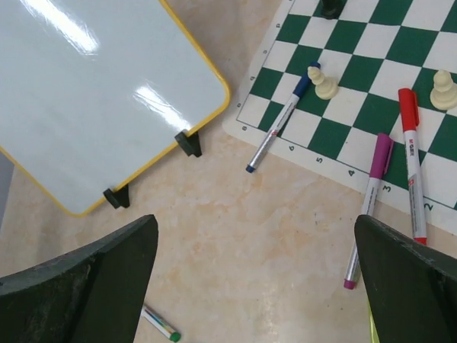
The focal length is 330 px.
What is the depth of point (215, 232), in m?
0.389
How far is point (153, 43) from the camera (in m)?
0.374
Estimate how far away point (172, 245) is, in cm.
42.1
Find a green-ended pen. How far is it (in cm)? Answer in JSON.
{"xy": [149, 315], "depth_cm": 40.1}
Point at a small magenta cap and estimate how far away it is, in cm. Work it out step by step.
Pixel: (385, 142)
Opposite edges: (377, 177), (386, 134)
Size in pixels = √((386 − 377)² + (177 − 134)²) = 44 px
Real size ≈ 4.0 cm
Distance from the camera = focal length × real size / size in pixels = 330 × 4.0 / 44 = 30.0 cm
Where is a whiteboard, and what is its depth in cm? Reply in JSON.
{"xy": [82, 77], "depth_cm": 40.8}
